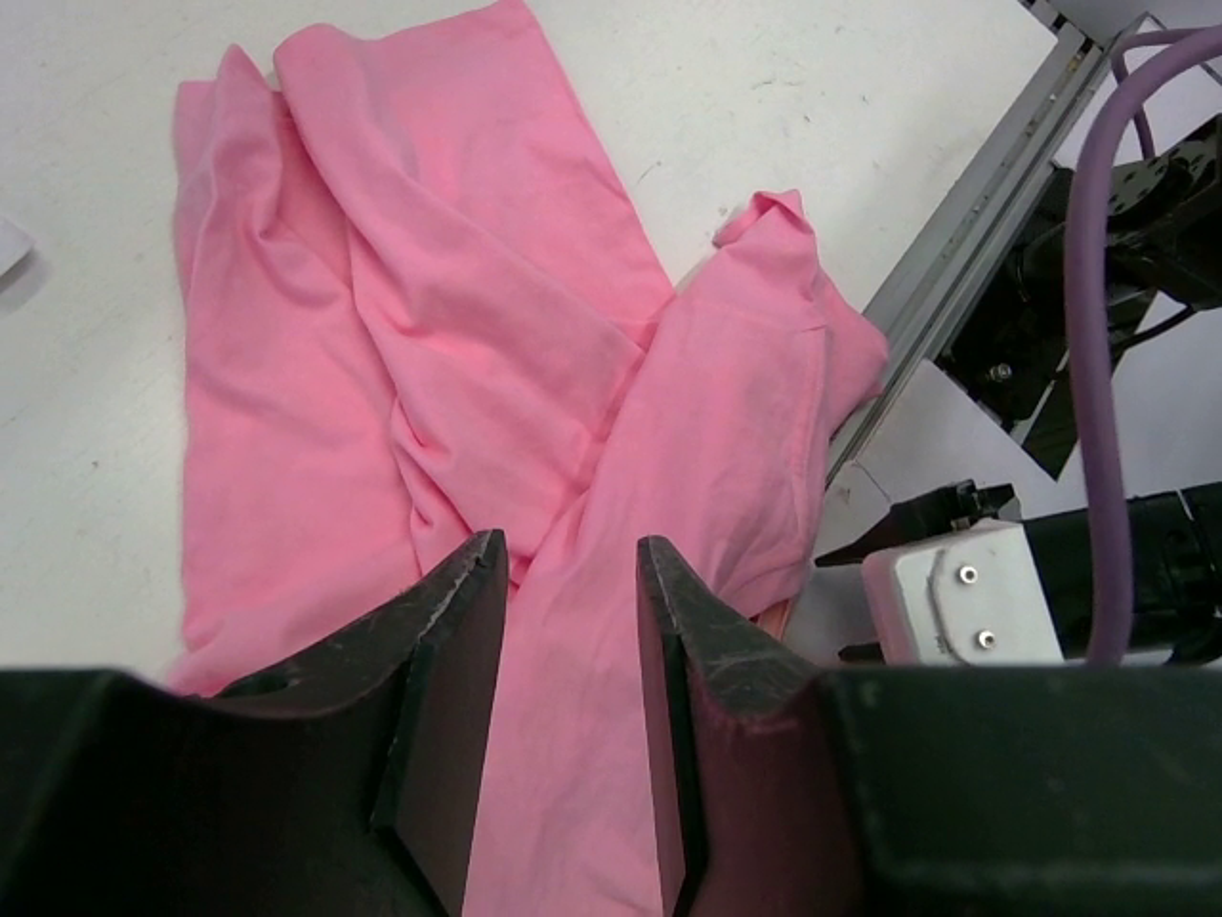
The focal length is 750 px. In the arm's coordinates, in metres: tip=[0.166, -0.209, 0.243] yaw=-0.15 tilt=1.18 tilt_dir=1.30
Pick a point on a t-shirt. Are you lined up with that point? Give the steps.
T-shirt: pixel (478, 344)
Going straight down, the gripper lands at: (457, 624)
Error right in the picture: about 0.000 m
Error up in the picture: about 0.139 m
Picture right, in the arm's axes = (cos(yaw), sin(yaw)) = (cos(-0.15), sin(-0.15)) = (0.989, -0.149)
Picture up, in the arm's axes = (-sin(yaw), cos(yaw)) = (0.149, 0.989)
Move = error right * picture right + error up * picture up = 0.000 * (0.989, -0.149) + 0.139 * (0.149, 0.989) = (0.021, 0.137) m
Goal = tip + move = (0.166, -0.209) + (0.021, 0.137) = (0.187, -0.072) m
Distance to move = sqrt(0.021^2 + 0.137^2) = 0.139 m
Lined up (within 0.02 m)? 0.139 >= 0.02, so no
